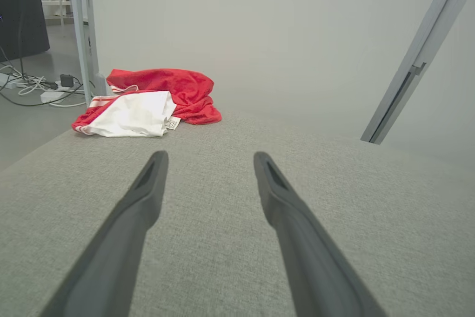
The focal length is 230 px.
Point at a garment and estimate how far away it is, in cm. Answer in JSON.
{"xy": [127, 115], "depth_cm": 35.6}
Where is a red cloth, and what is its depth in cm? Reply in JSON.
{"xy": [189, 85], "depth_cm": 45.0}
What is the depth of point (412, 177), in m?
0.338
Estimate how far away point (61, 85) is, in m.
1.328
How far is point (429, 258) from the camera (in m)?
0.216
